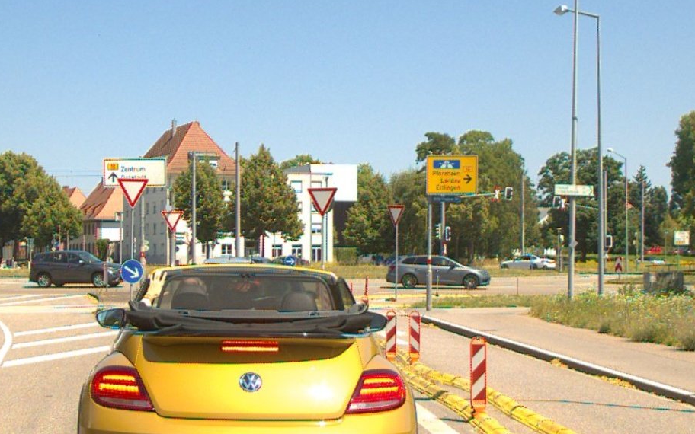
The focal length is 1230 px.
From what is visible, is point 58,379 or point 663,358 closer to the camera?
point 58,379

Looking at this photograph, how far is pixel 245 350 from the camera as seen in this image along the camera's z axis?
614cm

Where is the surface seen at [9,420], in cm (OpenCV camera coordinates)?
(-318, 183, 1133)

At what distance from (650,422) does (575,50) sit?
2134 centimetres

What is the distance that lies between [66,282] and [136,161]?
20.2 m

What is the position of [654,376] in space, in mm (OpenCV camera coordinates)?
(3824, 1903, 15666)

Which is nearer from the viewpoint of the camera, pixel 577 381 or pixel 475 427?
pixel 475 427

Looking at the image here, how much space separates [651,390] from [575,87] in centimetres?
1810

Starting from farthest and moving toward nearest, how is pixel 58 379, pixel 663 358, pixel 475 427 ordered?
pixel 663 358 → pixel 58 379 → pixel 475 427

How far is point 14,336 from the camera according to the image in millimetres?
24229

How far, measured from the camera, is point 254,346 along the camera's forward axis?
6101 millimetres

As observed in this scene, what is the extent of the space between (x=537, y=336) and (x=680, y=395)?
8.65 m

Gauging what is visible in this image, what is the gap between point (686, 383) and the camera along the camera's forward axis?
48.5 feet

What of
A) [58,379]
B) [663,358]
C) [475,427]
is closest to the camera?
[475,427]

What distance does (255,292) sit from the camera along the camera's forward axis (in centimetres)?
727

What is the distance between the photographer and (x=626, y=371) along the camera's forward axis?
16.5 metres

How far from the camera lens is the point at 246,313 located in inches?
286

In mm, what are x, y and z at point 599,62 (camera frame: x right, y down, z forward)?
(8846, -5191, 44357)

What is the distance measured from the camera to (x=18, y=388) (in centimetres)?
1402

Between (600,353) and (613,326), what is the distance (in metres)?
4.68

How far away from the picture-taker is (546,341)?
21.8 meters

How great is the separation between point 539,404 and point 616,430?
6.67ft

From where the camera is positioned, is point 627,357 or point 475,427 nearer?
point 475,427
